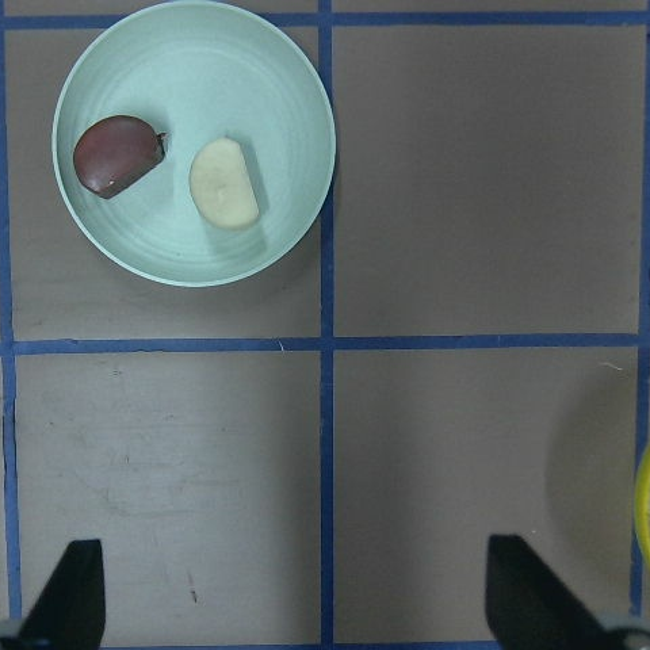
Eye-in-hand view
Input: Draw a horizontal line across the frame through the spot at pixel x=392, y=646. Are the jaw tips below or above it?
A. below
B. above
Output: B
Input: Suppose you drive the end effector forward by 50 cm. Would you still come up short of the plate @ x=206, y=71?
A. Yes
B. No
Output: B
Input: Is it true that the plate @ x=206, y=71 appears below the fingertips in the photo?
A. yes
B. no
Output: B
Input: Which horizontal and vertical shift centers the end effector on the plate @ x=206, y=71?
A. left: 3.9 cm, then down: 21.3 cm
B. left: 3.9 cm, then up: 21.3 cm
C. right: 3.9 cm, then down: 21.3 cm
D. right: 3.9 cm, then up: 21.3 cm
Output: B
